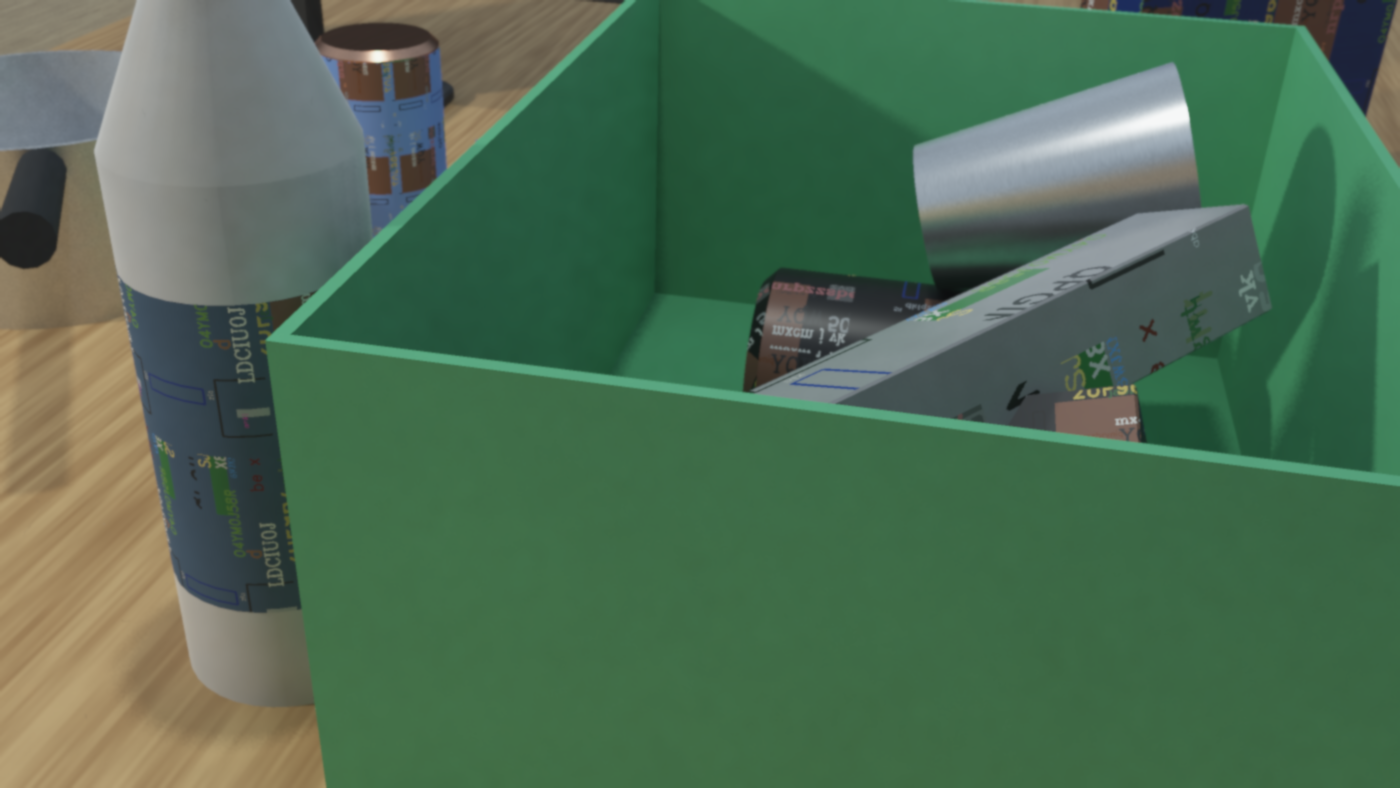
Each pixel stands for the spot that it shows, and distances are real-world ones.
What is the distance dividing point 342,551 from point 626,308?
346mm

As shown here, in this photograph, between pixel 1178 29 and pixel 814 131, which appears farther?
pixel 814 131

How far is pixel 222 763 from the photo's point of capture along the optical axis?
0.45 m

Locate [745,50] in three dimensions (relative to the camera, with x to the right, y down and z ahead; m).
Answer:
(0.022, -0.167, 0.682)

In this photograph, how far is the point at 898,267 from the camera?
2.360ft

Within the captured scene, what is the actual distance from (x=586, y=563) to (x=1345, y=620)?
175mm

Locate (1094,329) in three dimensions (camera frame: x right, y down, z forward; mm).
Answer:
(117, -19, 415)

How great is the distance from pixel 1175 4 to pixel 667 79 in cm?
32.1

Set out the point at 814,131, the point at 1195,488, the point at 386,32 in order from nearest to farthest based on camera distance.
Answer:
the point at 1195,488 → the point at 814,131 → the point at 386,32

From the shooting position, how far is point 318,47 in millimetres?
737

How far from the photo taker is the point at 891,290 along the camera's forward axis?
22.46 inches

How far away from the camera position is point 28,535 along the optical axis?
554mm

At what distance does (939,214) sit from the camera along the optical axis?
53.7 cm

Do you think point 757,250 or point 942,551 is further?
point 757,250

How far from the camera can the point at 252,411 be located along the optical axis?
417 mm

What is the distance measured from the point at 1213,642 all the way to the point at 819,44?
0.42m

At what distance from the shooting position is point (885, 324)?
55.6 centimetres

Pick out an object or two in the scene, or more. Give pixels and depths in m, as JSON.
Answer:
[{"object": "cup", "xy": [1053, 176], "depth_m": 0.520}]
